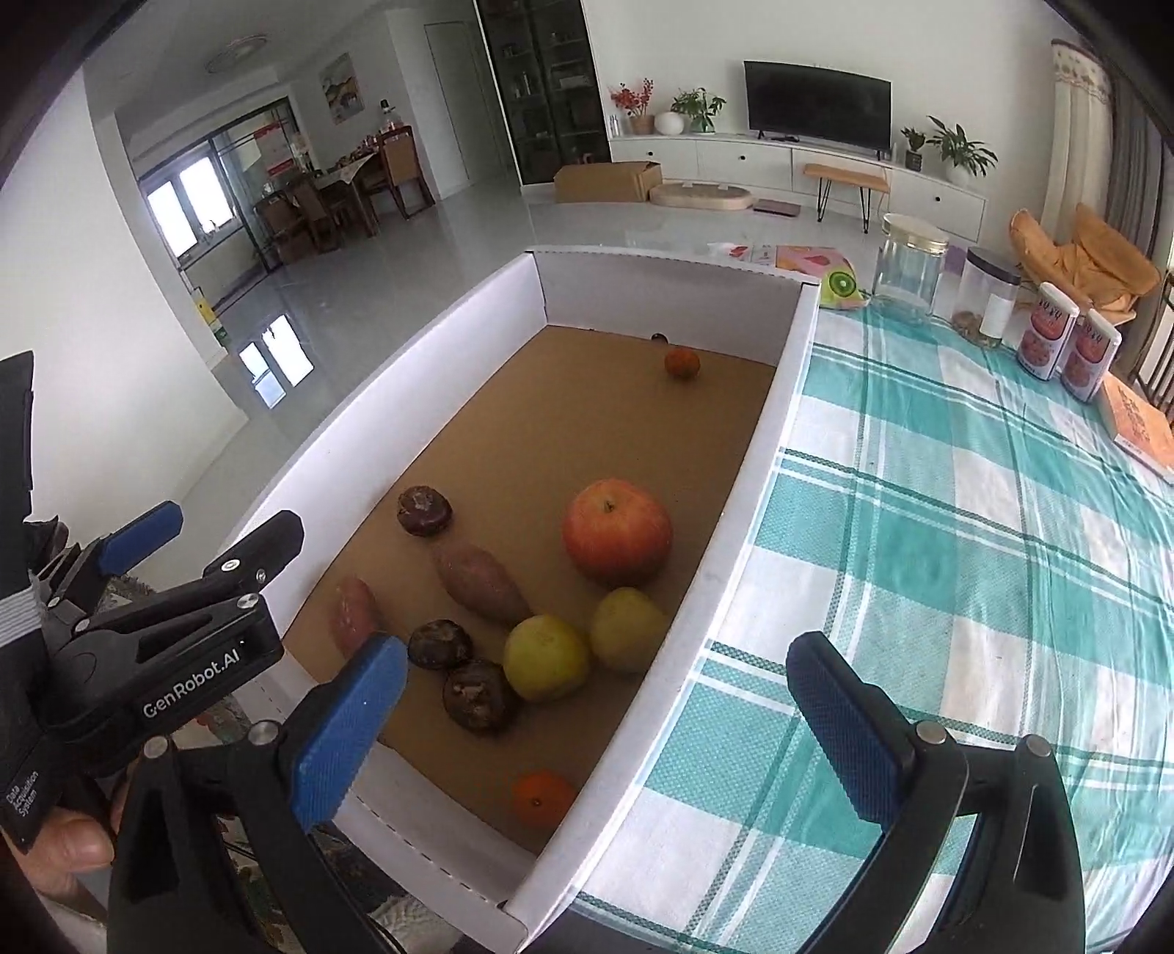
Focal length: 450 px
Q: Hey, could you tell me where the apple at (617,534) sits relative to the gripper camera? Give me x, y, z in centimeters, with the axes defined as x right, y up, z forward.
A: (1.3, -1.7, 25.8)
